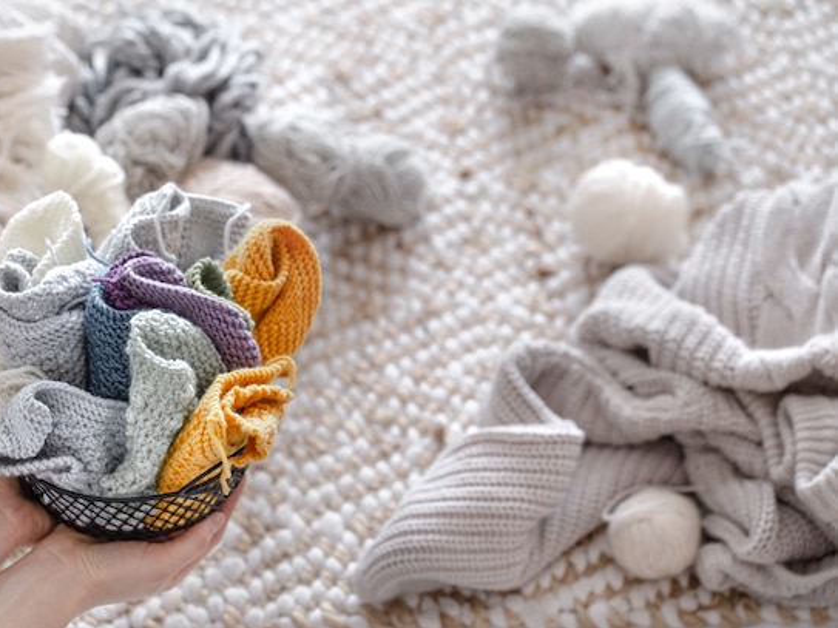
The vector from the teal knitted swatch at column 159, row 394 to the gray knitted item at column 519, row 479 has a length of 36 centimetres.
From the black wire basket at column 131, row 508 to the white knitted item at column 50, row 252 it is 19 centimetres.
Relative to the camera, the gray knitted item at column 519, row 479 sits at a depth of 128 centimetres.
